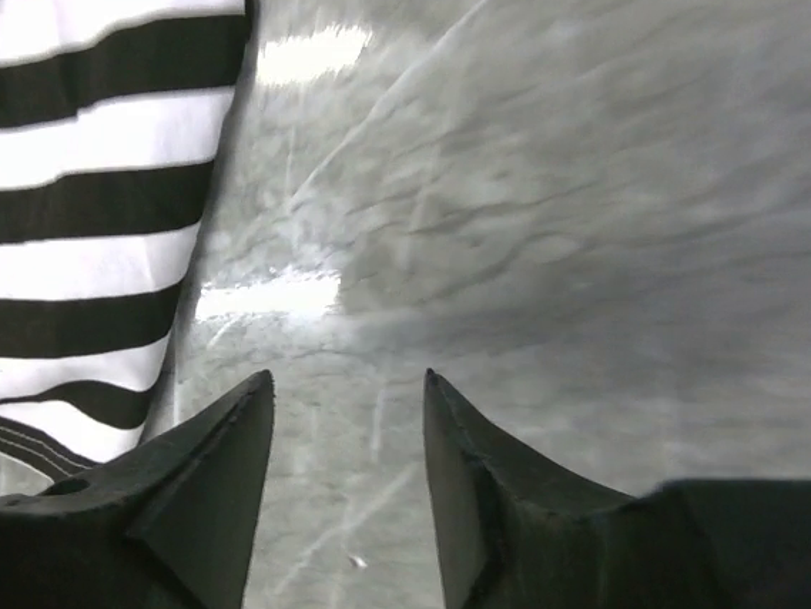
(1) does the gripper's pointing line pass within 4 cm of the fabric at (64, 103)
(Y/N)
Solution: N.
(2) How far forward along the tool axis does the fabric sit relative to the gripper's fingertips?
Solution: 8.2 cm.
